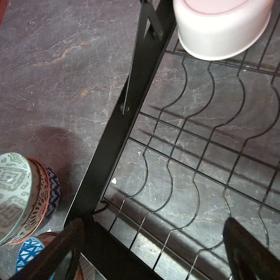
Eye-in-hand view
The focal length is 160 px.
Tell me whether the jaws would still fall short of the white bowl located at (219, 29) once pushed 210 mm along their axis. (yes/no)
no
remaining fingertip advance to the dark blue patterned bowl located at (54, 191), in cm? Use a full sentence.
Moving straight along its axis, the tool tip reaches the level of the dark blue patterned bowl located at (54, 191) after 12.9 cm.
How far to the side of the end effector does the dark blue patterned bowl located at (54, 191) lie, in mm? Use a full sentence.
The left/right displacement of the dark blue patterned bowl located at (54, 191) relative to the tool tip is 150 mm left.
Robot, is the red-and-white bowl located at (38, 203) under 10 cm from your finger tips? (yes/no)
no
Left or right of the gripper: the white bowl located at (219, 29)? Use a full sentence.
To bring the tool in line with the white bowl located at (219, 29), nudge it right.
